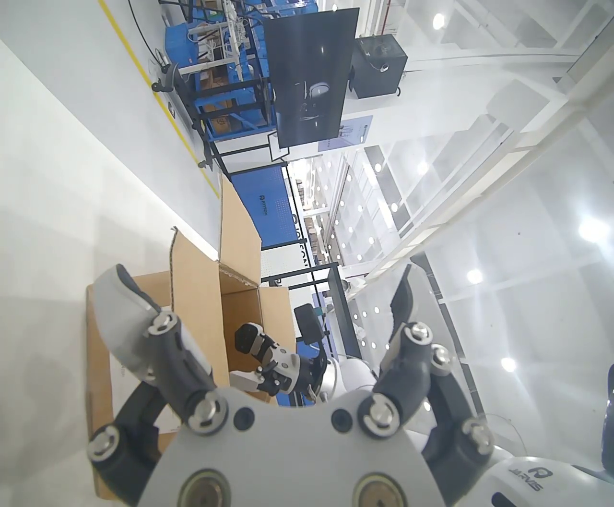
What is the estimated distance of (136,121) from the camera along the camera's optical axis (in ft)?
4.80

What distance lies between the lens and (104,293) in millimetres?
79

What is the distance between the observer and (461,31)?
3.21 meters

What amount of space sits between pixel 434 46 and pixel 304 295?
4237mm

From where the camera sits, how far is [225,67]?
2.59 m

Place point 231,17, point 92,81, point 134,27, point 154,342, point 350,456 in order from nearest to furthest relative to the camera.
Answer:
point 350,456 → point 154,342 → point 92,81 → point 134,27 → point 231,17

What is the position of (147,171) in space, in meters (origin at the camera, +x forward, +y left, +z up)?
(1.524, 0.992, 0.584)

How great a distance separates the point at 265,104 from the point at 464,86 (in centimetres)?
312.1

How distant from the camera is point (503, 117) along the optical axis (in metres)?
3.33

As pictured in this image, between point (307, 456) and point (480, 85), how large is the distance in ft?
16.52

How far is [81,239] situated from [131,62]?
2027mm

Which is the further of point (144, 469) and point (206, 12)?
point (206, 12)

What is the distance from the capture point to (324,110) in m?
2.67

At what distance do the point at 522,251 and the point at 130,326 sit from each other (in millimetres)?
5433

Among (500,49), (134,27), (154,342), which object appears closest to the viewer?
(154,342)

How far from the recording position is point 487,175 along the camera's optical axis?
380.0 centimetres

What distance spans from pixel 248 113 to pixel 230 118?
0.31 metres

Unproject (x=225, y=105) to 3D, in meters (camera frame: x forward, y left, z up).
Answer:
(2.658, 0.809, 1.801)

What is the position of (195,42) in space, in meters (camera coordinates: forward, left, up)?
(2.401, 1.091, 2.388)

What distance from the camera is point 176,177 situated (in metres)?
1.97

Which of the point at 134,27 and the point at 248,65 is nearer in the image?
the point at 134,27

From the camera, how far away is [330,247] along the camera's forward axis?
6.45 metres

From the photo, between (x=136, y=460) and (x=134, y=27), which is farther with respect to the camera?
(x=134, y=27)
